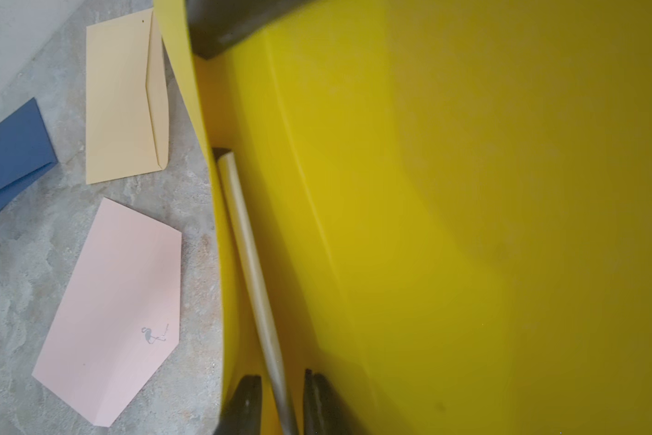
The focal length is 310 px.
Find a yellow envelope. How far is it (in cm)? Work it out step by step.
Position in the image: (128, 109)
Edge pixels: (127, 15), (127, 176)
Apparent size = 176 − 15 = 161 px
Real size ≈ 21.0 cm
Distance = focal length × real size / apparent size = 310 × 21.0 / 161 = 40.4 cm
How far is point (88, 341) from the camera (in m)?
0.36
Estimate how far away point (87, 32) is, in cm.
42.7
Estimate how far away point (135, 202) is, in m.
0.37
